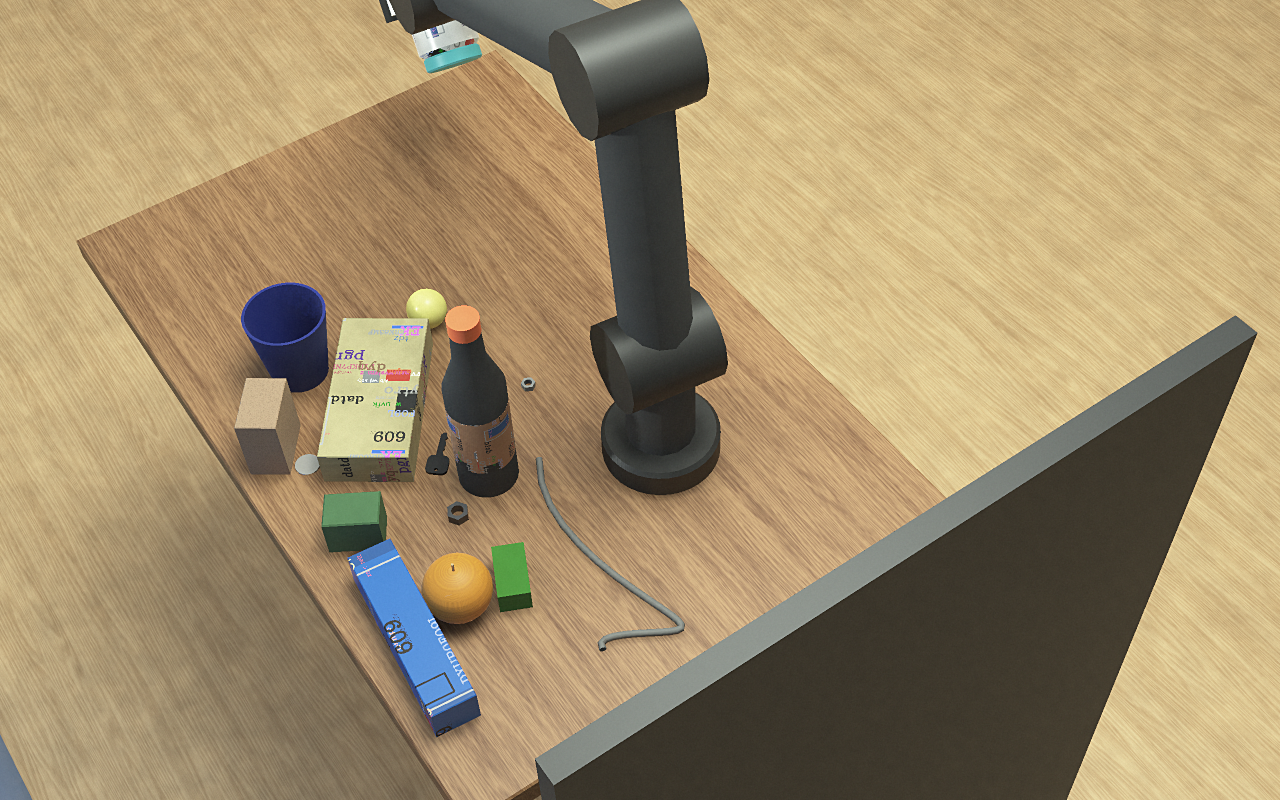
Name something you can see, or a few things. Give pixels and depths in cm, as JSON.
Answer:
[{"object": "box", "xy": [267, 426], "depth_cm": 156.5}]

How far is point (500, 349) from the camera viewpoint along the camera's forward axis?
1.717 metres

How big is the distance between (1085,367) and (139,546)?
1.442 m

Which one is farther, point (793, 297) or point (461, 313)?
point (793, 297)

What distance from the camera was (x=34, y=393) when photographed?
2544 mm

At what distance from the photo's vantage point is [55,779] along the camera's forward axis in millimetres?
2134

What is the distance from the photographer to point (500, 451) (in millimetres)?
1551

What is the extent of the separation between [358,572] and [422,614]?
0.255 feet

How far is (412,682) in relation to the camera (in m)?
1.433

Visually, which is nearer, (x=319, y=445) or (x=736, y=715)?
(x=736, y=715)

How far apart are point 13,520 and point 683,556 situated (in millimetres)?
1278

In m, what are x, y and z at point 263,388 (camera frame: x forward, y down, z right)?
(1.594, -0.011, -0.367)

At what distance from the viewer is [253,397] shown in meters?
1.587

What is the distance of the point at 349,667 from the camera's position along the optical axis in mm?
2226

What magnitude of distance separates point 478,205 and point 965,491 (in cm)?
94.1

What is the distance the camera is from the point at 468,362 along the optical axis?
1.460 m

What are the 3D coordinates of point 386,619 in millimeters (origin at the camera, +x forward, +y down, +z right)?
(1471, 198, -228)

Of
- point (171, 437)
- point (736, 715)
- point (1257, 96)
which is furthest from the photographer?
point (1257, 96)
